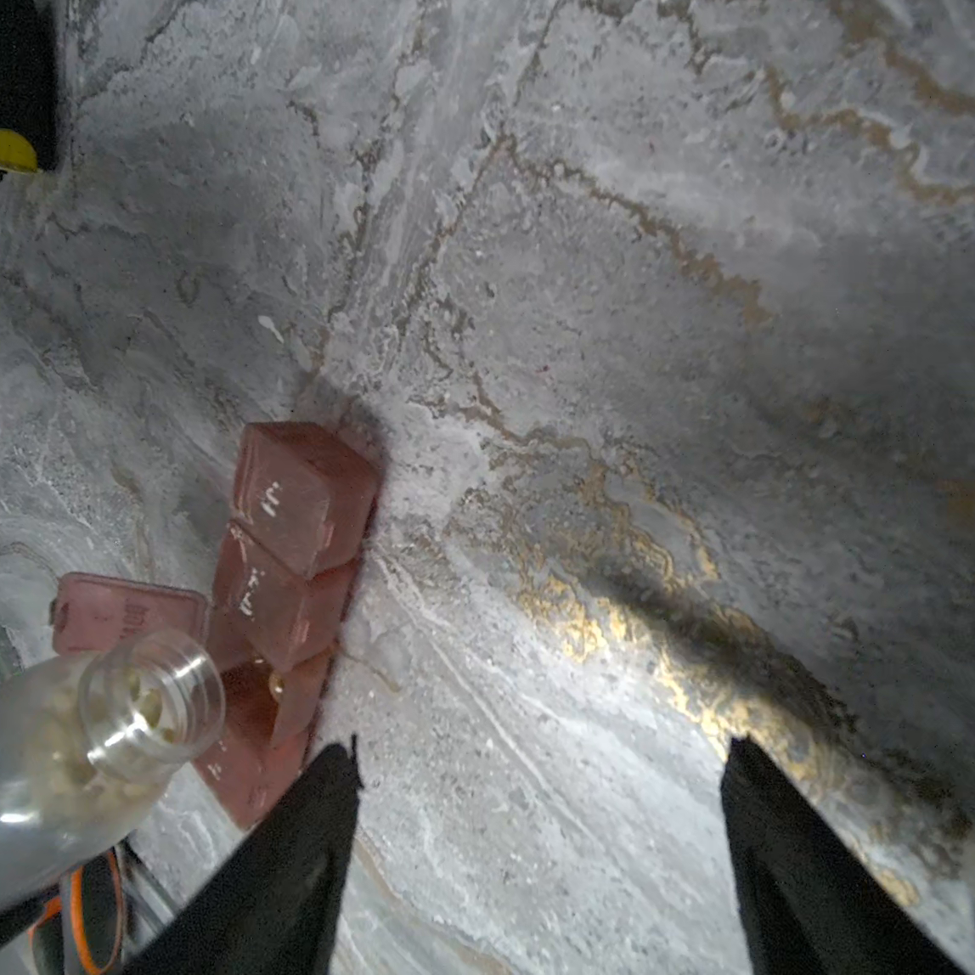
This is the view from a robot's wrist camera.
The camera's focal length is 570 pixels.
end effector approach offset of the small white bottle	25mm
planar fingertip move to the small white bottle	Left by 125mm, then down by 41mm
